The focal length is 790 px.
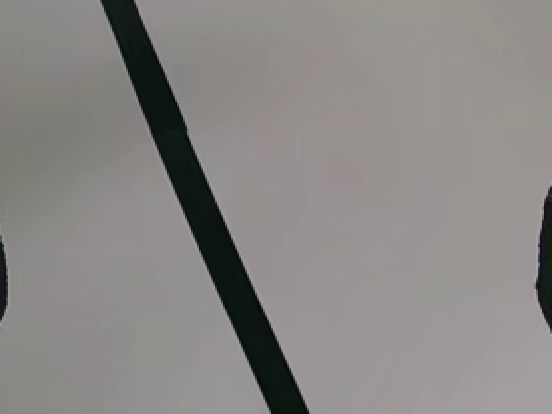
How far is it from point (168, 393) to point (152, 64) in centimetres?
18.5

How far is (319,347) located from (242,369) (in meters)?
0.042

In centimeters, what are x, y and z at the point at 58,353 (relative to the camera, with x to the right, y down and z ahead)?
(-11.1, 7.4, 41.4)

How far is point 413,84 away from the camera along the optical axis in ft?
1.499

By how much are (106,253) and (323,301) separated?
0.390 feet

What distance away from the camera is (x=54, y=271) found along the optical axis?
1.394 ft

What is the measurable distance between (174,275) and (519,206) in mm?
196

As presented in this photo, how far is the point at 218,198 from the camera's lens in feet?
1.433

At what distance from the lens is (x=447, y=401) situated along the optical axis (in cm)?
41.0

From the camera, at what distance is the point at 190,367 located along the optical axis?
413 millimetres

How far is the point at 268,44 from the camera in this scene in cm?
46.2

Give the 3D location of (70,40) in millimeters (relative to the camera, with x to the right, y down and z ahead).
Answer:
(-120, -98, 461)

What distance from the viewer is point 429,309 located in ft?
1.384

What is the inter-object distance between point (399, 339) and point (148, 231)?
147 mm

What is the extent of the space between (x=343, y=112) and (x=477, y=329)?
14.2 centimetres

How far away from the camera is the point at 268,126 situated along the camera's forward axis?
1.471 feet

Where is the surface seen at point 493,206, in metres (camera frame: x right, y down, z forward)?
(0.123, -0.001, 0.438)

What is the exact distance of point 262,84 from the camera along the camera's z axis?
17.93 inches
